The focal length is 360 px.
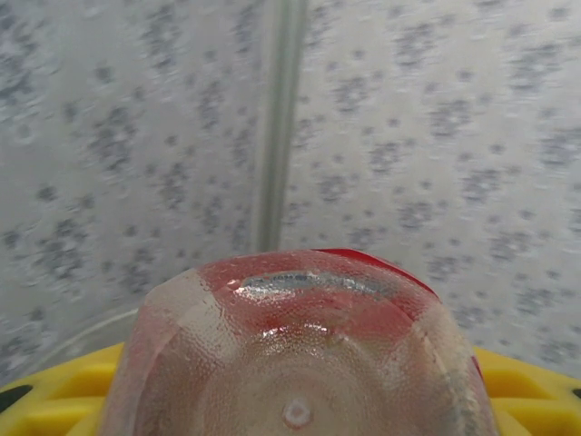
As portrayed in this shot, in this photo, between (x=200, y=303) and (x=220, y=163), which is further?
(x=220, y=163)

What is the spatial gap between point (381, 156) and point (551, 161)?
0.179 metres

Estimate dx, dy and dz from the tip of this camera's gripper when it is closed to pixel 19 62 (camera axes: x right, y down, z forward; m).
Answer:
(-0.147, -0.118, 0.094)

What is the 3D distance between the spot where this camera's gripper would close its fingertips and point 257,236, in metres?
0.465

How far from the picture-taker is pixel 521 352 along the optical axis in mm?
490

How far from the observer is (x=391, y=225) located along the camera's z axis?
48.5 cm

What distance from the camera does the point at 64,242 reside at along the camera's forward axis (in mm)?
247

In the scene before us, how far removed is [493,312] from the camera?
0.480 m

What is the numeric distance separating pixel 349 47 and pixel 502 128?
188mm

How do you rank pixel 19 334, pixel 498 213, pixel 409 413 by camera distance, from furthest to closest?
pixel 498 213 → pixel 19 334 → pixel 409 413

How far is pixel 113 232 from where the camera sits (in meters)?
0.288

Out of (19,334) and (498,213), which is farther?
(498,213)

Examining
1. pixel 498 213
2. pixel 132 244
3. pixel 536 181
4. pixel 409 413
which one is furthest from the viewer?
pixel 498 213

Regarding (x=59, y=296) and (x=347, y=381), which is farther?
(x=59, y=296)

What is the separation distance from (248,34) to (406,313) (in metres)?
0.371

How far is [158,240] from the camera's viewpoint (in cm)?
34.3

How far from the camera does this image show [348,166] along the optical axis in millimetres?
472

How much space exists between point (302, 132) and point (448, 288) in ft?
0.963

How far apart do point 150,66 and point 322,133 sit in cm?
24.6

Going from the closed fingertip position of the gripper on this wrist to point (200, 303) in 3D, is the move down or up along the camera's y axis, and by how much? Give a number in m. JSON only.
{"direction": "up", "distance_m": 0.017}

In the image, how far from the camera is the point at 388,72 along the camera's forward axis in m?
0.397

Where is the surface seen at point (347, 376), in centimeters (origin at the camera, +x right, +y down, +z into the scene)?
(0.9, 2.8, 6.4)

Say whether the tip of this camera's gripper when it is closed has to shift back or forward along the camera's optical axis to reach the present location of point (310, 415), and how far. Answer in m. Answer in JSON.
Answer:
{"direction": "back", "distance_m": 0.030}

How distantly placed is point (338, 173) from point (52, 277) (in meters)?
0.344

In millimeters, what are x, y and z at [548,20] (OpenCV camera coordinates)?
(231, -180, 321)

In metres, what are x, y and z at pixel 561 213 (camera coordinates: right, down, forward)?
(0.294, -0.006, 0.388)
